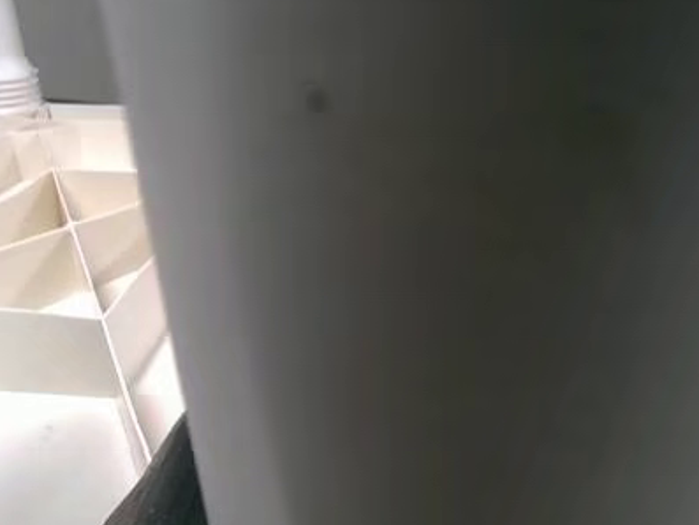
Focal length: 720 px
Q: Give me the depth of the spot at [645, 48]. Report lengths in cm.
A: 4.3
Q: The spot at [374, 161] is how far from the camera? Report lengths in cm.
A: 4.7
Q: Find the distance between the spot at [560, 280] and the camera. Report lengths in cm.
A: 4.8
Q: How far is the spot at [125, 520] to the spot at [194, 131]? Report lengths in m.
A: 0.036
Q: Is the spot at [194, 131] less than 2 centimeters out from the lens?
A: Nope.
